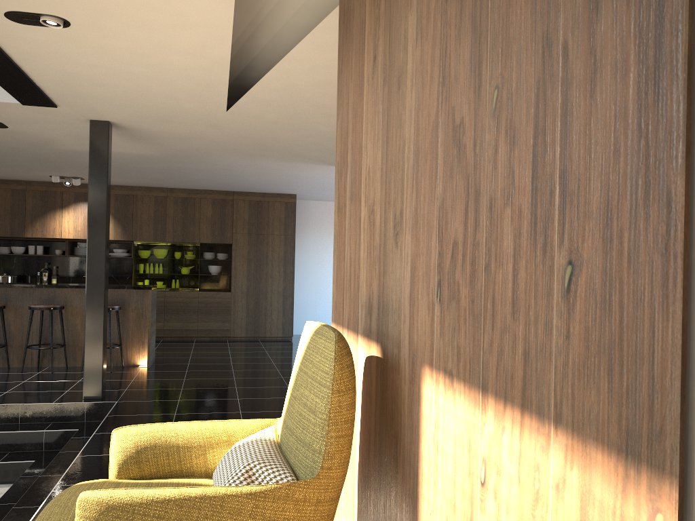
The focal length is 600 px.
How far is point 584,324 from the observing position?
39.0 inches

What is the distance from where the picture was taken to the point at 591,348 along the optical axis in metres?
0.97

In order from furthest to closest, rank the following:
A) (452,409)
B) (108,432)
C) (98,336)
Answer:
(98,336) > (108,432) > (452,409)

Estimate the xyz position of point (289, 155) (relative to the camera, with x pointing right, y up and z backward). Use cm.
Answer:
(-71, 139, -735)

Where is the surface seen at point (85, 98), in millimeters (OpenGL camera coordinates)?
(-2196, 1433, -5051)

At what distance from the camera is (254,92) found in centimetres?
478

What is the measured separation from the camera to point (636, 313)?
87cm

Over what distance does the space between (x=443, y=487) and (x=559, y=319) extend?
0.71m

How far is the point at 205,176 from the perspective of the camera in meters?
9.26

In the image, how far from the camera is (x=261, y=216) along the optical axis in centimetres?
1100

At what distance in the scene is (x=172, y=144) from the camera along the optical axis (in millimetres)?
6863

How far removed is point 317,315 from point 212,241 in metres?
2.66

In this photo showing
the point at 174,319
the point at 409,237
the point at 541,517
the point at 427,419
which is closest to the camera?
the point at 541,517

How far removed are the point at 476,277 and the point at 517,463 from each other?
0.42 metres

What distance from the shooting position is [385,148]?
2.18 m

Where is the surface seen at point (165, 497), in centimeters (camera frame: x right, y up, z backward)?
(-50, -63, -165)

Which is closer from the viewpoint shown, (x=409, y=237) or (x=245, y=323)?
(x=409, y=237)

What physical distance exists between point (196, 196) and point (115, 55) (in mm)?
6840

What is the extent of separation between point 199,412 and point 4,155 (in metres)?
4.82

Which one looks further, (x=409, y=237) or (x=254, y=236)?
(x=254, y=236)

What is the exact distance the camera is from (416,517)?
1.76m

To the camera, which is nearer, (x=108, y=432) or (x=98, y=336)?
(x=108, y=432)

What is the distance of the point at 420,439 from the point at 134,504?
812mm
